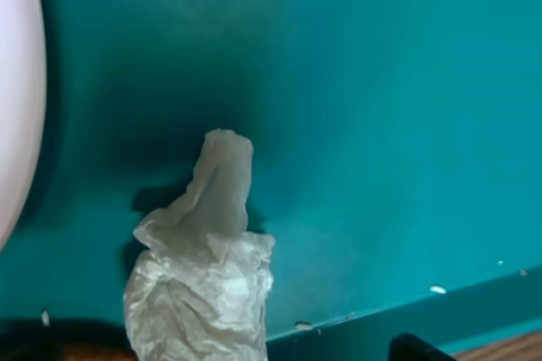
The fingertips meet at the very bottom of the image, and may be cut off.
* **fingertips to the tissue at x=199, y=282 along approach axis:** 2.2 cm
